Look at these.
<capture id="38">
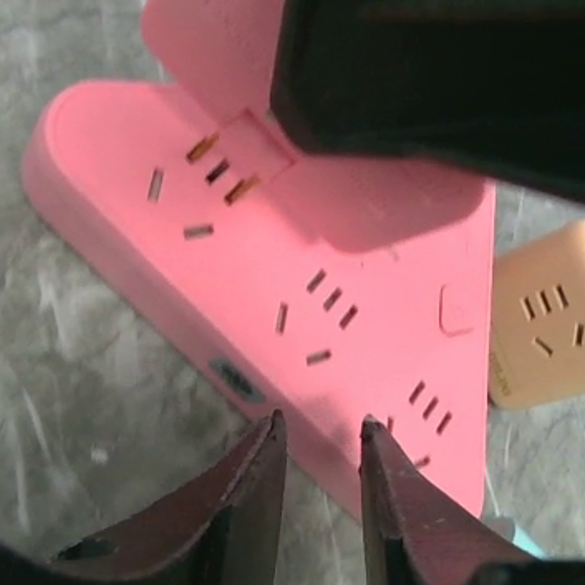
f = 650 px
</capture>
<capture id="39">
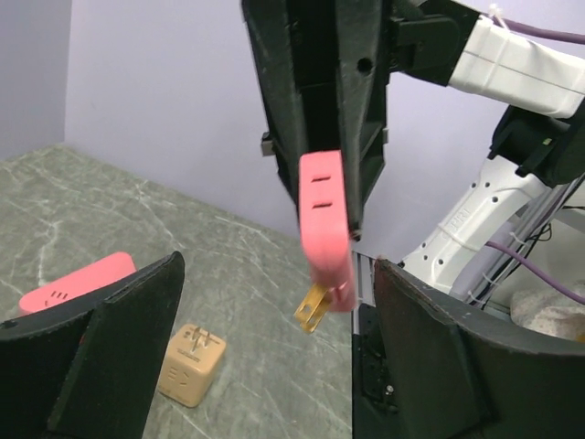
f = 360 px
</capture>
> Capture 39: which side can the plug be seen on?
left
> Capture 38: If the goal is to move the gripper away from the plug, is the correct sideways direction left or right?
left
